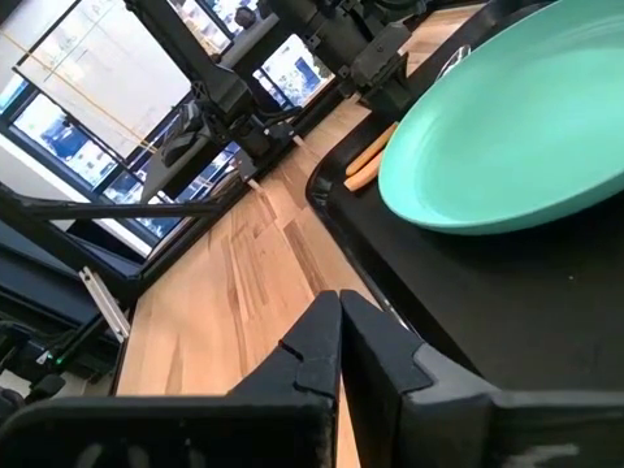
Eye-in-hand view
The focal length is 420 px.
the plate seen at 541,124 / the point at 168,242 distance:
0.68 m
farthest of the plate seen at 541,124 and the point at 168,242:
the point at 168,242
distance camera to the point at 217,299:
0.54 m
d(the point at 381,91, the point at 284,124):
0.35 m
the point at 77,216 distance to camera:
0.71 m
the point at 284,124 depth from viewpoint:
0.76 m
